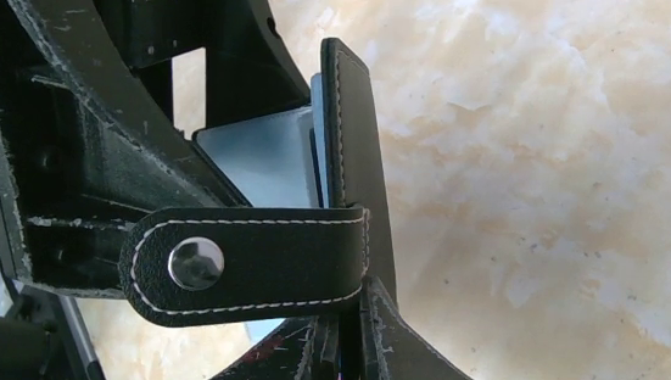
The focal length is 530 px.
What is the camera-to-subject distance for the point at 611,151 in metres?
0.23

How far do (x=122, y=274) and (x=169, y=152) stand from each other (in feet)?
0.17

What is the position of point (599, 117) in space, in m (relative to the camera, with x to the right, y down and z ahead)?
(0.122, -0.034, 0.238)

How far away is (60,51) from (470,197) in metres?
0.20

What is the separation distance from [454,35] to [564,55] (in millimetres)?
70

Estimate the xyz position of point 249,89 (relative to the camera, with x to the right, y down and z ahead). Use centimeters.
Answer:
(-3.4, -3.9, 21.1)

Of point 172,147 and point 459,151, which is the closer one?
point 172,147

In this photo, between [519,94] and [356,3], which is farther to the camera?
[356,3]

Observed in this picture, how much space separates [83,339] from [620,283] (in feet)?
1.34

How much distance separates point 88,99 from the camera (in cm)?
12.3

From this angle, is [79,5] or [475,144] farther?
[475,144]

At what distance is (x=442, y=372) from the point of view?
0.264 ft

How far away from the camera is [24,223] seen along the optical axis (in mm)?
140

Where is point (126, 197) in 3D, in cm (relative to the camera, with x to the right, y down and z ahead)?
(-5.7, 0.2, 14.7)

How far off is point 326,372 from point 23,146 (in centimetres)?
9.9

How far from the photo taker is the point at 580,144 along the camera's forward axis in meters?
0.24

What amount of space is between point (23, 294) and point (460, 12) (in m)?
0.47

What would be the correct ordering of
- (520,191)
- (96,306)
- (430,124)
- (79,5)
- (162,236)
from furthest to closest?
1. (96,306)
2. (430,124)
3. (520,191)
4. (79,5)
5. (162,236)

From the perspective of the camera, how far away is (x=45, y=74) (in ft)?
0.43

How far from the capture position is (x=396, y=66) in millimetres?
332

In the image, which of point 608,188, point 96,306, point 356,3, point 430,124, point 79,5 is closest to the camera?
point 79,5

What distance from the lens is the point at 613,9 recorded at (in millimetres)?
254

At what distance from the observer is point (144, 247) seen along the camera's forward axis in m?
0.09
